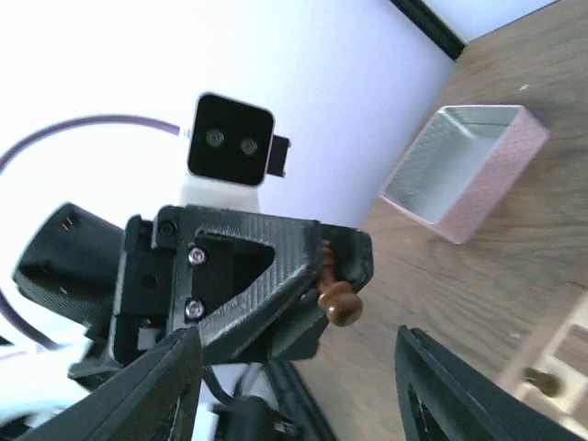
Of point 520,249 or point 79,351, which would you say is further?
point 520,249

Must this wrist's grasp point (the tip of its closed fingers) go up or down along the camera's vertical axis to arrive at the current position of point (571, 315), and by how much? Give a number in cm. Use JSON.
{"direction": "down", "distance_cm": 3.9}

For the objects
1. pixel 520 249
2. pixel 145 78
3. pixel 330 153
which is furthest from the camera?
pixel 330 153

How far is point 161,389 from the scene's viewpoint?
71mm

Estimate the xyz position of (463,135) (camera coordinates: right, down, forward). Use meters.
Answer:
(0.270, -0.134, 0.562)

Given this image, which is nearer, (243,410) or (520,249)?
(520,249)

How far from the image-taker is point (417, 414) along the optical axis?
3.24 inches

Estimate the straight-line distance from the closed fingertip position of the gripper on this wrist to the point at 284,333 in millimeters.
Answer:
50

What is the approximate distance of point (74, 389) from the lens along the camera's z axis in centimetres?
28.7

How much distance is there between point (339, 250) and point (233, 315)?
0.136ft

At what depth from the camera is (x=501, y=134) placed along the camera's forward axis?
0.49m

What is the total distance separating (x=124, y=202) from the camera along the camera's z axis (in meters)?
0.63

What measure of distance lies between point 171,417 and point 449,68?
888 millimetres

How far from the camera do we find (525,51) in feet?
1.77

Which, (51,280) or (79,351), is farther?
(79,351)

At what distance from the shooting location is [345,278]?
112 mm

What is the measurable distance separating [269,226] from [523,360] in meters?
0.28

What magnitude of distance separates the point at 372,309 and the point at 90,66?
59.9 cm

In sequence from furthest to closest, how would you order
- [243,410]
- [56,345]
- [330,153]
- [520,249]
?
[330,153] > [243,410] > [520,249] > [56,345]

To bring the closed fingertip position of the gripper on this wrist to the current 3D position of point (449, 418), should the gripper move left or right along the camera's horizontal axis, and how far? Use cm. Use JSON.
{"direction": "right", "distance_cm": 2.8}

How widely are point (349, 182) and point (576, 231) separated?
454 millimetres

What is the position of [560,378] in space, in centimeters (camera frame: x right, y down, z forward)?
(19.6, 11.5, 25.9)

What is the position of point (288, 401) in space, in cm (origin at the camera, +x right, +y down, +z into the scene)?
(-0.6, 27.9, 55.0)

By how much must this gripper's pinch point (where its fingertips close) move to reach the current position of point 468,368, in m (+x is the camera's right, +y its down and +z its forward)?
(0.032, -0.006, -0.027)

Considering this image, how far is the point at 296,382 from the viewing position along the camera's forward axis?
0.57 m

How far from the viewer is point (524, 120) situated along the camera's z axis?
1.331 feet

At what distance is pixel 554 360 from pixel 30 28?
0.79 metres
